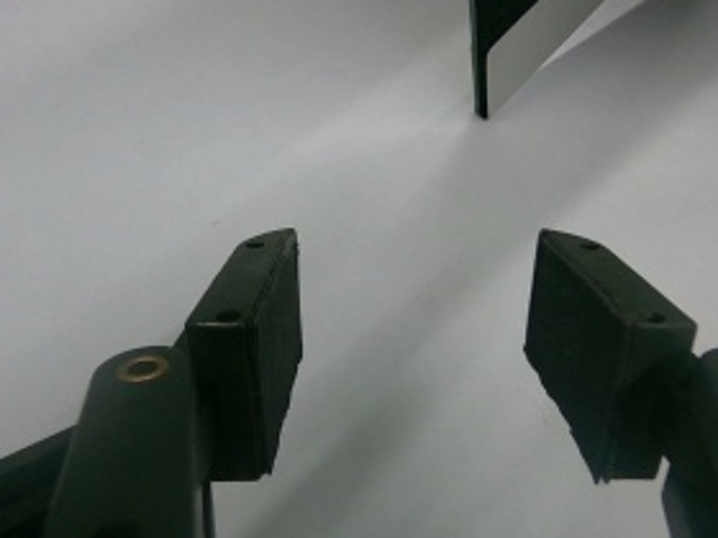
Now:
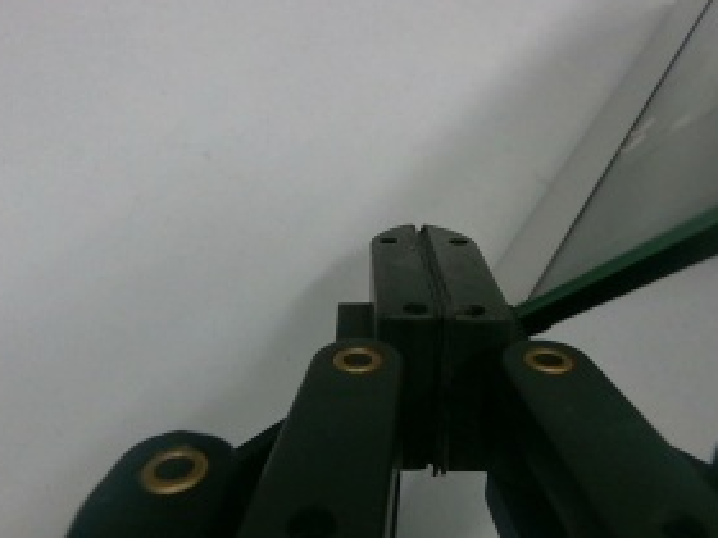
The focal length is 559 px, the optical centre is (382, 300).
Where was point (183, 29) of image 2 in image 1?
out of view
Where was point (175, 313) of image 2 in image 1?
[365, 70]
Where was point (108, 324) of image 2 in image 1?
[330, 71]
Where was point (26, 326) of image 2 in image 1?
[287, 67]
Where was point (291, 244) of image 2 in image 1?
[430, 45]
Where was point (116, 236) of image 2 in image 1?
[331, 31]
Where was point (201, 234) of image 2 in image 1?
[378, 34]
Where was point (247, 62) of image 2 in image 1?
out of view
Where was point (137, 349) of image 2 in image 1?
[345, 84]
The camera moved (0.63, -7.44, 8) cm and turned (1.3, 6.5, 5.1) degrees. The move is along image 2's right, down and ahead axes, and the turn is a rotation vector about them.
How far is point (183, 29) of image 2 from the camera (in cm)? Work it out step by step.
In image 1: out of view, so can't triangulate
Depth ≈ 14.6 cm
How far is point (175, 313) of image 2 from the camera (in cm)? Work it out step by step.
In image 1: (365, 70)
Lens distortion: small
Without the rotation = (365, 70) rotated by (-1.3, -6.5, -5.1) degrees = (282, 87)
Parallax in y = 87 − 313 = -226 px
Pixels from centre = 87 − 300 = -213 px
Depth = (focal length × move down − pixels from centre × move ahead) / parallax = (559 × (-7.44) − (-213) × 8) / (-226) = (-4158.96 − (-1704)) / (-226) = -2454.96 / (-226) = 10.9 cm
